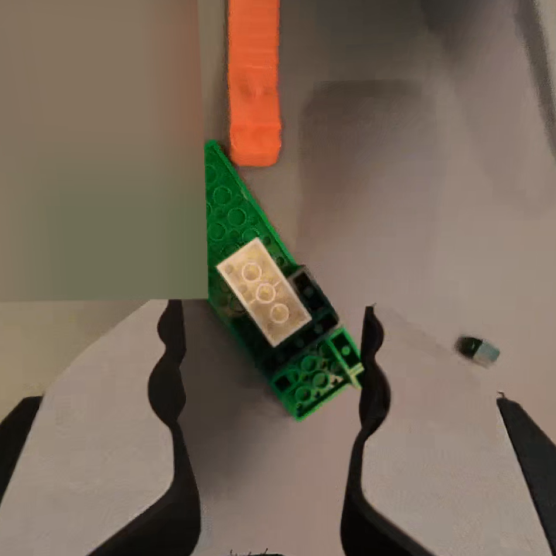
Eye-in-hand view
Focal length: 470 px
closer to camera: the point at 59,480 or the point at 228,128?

The point at 59,480

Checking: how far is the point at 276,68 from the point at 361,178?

About 0.046 meters

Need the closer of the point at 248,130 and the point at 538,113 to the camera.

The point at 248,130

